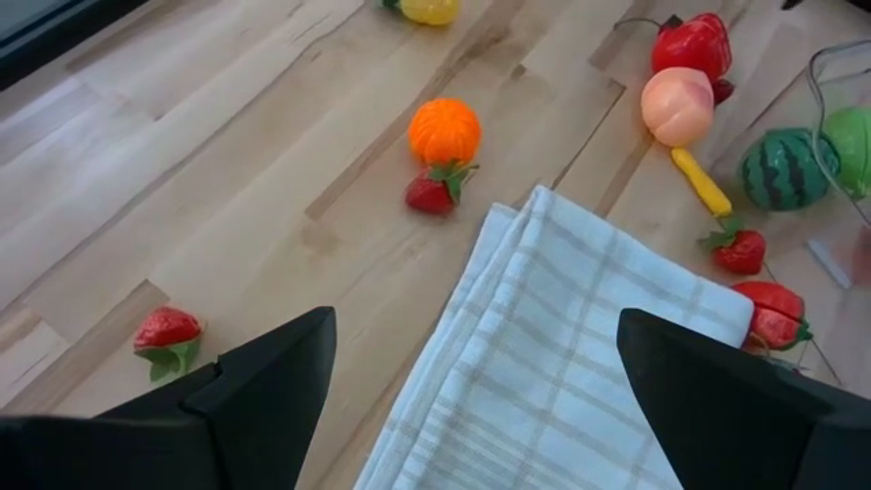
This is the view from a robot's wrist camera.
- To bring the green striped watermelon ball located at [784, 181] within the gripper's grasp, should the gripper travel toward the camera image's right side?
- yes
- Suppose someone mistakenly exchanged the positions of the green striped watermelon ball and the orange toy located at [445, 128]. Would the green striped watermelon ball end up on the left or right of the orange toy from this camera's view?
- left
